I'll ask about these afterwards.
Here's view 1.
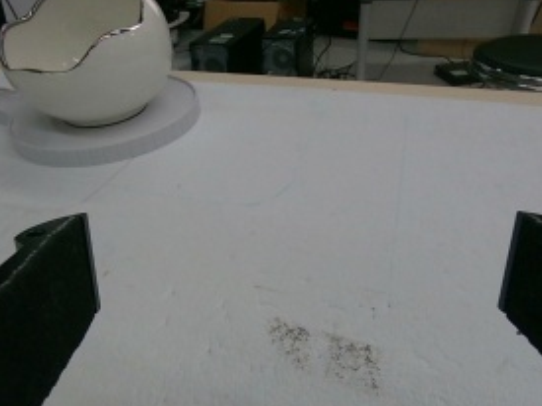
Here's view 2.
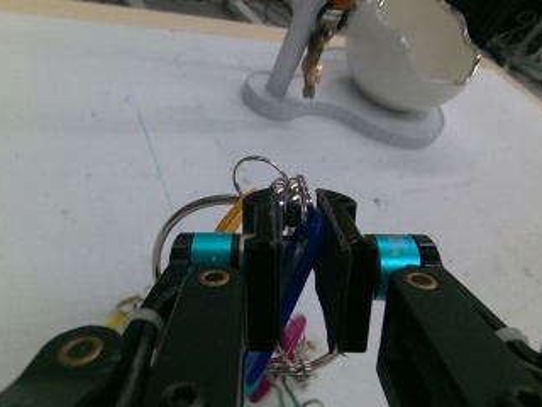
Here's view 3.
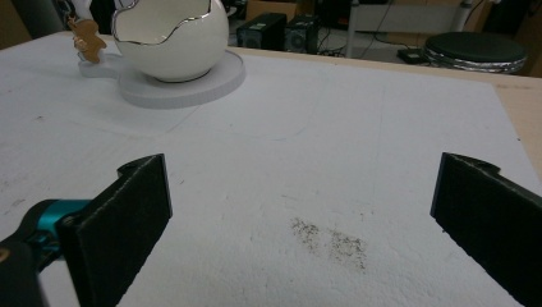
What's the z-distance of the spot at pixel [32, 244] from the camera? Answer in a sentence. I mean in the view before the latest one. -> In camera coordinates, the spot at pixel [32, 244] has a depth of 7.5 inches.
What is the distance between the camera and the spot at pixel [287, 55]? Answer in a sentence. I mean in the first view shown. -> From where the picture was taken, the spot at pixel [287, 55] is about 68.4 inches away.
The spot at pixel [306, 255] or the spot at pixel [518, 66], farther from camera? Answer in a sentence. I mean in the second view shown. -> Of the pair the spot at pixel [306, 255] and the spot at pixel [518, 66], the one farther out is the spot at pixel [518, 66].
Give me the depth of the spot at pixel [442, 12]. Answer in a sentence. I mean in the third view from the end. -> Along the camera's viewing axis, the spot at pixel [442, 12] is 77.4 inches out.
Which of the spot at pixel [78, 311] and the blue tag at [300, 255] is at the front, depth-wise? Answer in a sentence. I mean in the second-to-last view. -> Between the spot at pixel [78, 311] and the blue tag at [300, 255], the one that comes first in depth is the blue tag at [300, 255].
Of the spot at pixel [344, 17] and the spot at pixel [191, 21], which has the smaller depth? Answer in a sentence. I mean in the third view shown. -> From the camera's viewpoint, the closer of the spot at pixel [344, 17] and the spot at pixel [191, 21] is the spot at pixel [191, 21].
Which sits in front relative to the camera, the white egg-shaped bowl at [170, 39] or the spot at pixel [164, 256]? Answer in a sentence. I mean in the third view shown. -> In the depth comparison of the white egg-shaped bowl at [170, 39] and the spot at pixel [164, 256], the closer one is the spot at pixel [164, 256].
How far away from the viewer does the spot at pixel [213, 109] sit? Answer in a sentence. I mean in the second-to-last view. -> The estimated depth of the spot at pixel [213, 109] from the camera is 12.6 inches.
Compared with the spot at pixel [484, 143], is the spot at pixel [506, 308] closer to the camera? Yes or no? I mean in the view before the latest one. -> Yes
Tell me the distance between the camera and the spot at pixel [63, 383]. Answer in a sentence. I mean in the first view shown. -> The range from the camera to the spot at pixel [63, 383] is 7.0 inches.
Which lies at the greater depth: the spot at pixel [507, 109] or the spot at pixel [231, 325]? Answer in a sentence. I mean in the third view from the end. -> Of the two, the spot at pixel [507, 109] and the spot at pixel [231, 325], the farther is the spot at pixel [507, 109].
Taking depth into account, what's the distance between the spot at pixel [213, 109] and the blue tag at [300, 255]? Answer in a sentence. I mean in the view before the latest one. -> In the real scene, the spot at pixel [213, 109] and the blue tag at [300, 255] are separated by 9.6 inches, point to point.
